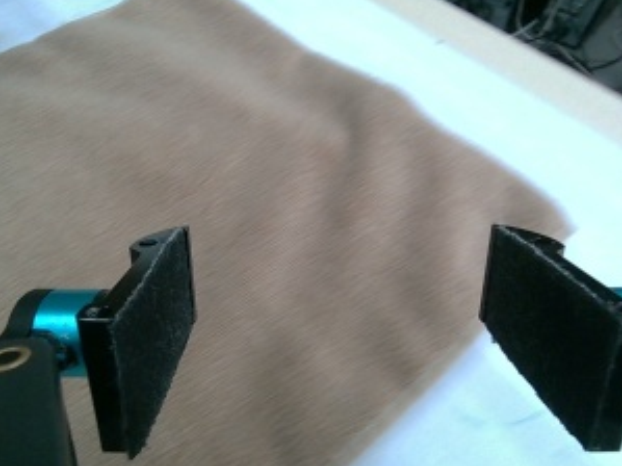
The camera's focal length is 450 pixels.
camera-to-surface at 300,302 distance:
21 cm.
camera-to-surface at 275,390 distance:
18 cm.
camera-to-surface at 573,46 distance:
147 cm.
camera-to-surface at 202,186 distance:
24 cm.
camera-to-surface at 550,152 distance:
28 cm.
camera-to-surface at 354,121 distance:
26 cm.
